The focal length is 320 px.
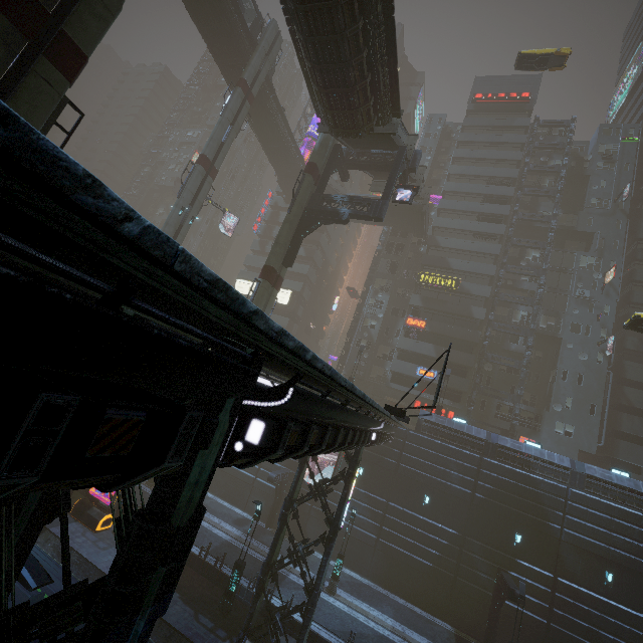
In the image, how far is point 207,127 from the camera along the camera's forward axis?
7262cm

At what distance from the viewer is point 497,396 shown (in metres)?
36.6

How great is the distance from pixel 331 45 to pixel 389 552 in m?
33.8

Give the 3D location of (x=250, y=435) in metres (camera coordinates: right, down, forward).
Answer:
(-1.10, 1.77, 5.00)

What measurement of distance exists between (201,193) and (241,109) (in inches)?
373

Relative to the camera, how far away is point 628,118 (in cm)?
5103

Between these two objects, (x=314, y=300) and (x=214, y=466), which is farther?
(x=314, y=300)

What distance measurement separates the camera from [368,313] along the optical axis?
44.6 metres

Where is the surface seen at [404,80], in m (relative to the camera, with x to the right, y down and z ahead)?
(16.31, -47.36, 63.28)

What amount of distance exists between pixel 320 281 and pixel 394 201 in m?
33.0

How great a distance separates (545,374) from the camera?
41500mm

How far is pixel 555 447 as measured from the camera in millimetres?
35094

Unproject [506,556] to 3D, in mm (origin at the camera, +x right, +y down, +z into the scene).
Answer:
(13567, 17170, 23531)

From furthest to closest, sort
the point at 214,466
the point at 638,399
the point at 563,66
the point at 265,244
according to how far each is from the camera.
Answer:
the point at 265,244, the point at 638,399, the point at 563,66, the point at 214,466

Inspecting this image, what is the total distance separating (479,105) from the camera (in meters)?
49.0

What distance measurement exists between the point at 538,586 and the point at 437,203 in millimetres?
45250

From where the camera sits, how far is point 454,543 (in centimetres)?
2464

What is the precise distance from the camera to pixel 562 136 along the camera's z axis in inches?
1852

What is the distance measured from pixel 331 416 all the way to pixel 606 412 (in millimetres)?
41807

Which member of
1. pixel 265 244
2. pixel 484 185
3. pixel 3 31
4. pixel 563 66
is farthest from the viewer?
pixel 265 244

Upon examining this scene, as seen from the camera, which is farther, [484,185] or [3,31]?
[484,185]

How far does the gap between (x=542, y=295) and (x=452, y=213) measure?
51.6 ft

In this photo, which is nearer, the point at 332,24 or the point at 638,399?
the point at 332,24
